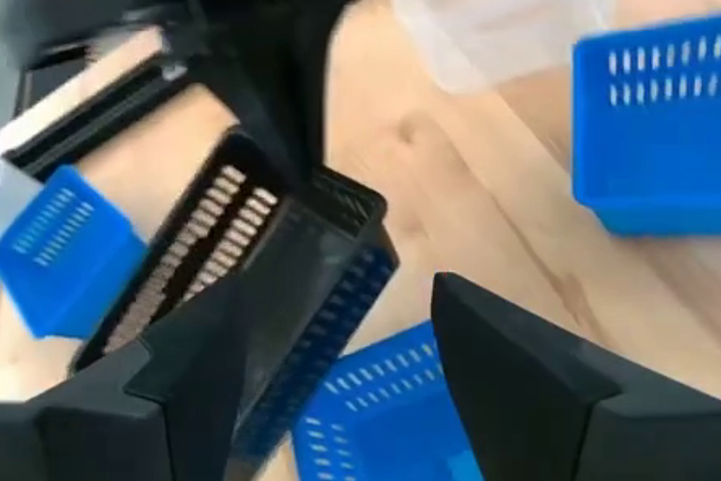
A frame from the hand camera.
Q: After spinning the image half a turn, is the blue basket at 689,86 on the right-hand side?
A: no
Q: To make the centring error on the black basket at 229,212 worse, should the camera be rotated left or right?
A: right
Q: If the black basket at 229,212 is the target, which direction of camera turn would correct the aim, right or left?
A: left
